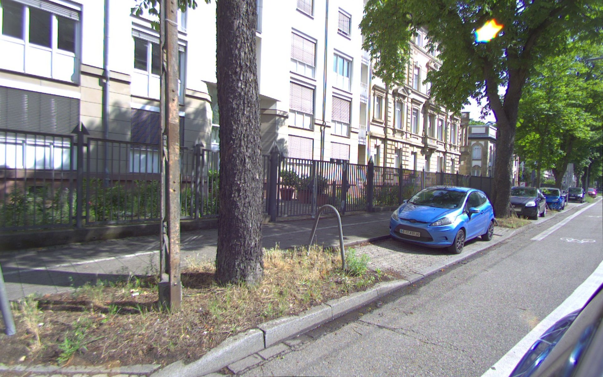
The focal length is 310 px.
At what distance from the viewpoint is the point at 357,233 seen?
26.5ft

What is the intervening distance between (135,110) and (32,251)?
8121 mm

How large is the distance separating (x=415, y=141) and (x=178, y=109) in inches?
1101

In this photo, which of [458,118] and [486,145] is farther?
[486,145]

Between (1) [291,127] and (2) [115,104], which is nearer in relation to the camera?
(2) [115,104]

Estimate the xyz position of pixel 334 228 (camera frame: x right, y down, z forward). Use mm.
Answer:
(1019, 1165, 8629)

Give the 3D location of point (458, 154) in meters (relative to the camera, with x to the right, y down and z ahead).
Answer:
(18.37, -3.40, 35.66)

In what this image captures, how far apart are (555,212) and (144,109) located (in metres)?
21.3

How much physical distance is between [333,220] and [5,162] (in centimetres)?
1051

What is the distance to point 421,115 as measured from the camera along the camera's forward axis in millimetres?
29415

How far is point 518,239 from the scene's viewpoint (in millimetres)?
9114

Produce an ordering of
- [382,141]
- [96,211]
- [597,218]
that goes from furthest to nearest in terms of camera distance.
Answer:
1. [382,141]
2. [597,218]
3. [96,211]

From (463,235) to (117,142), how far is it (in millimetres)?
11851

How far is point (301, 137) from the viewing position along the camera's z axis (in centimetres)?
1855

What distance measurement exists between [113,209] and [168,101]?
28.1ft

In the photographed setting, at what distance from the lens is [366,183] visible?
13.1m

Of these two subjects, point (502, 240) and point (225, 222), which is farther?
point (502, 240)

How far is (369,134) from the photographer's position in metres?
23.4

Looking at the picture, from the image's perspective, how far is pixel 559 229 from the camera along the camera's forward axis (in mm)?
11144

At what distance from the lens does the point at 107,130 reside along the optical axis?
11.4 meters

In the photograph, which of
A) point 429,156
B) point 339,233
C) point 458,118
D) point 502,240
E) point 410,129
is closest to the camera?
point 339,233

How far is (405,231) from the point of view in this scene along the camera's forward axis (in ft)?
24.1

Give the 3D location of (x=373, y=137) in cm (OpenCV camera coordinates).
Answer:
(581, -350, 2383)
